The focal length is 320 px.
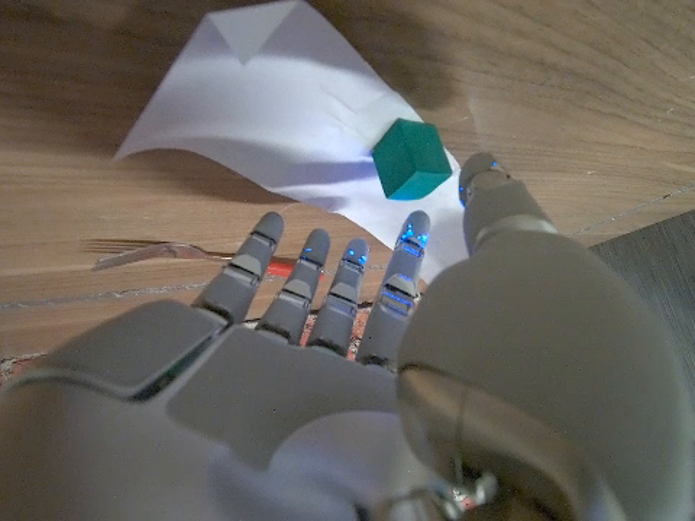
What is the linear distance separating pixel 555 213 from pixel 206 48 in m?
0.39

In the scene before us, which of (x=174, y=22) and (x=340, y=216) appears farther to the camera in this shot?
(x=340, y=216)

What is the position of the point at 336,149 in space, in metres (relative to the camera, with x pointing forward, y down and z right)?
(0.157, -0.049, -0.005)

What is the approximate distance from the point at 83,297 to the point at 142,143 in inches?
8.84

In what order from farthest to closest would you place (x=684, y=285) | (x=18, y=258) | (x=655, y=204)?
1. (x=684, y=285)
2. (x=655, y=204)
3. (x=18, y=258)

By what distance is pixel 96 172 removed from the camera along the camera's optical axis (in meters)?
0.14

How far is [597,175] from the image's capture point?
0.907ft

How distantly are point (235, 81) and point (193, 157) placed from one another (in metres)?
0.05

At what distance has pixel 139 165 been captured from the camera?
0.14m

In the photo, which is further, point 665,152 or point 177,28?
point 665,152

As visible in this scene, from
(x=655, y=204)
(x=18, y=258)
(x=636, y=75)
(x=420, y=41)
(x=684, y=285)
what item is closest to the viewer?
(x=420, y=41)

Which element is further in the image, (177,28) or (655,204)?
(655,204)

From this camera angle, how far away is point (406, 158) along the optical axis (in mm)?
145

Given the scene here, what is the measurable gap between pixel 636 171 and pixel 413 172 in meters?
0.28

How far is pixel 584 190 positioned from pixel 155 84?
1.158 feet

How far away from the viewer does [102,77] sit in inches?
3.94

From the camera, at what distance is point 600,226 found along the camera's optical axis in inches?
19.69

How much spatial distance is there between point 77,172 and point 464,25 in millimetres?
159

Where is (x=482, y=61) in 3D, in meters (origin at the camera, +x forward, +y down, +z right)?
(0.127, -0.071, 0.053)

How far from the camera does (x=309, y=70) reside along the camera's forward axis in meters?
0.11

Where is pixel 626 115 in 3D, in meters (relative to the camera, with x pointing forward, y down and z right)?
(0.191, -0.079, 0.165)

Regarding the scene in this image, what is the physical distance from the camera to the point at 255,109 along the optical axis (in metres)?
0.12

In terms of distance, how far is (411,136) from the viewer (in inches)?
5.75
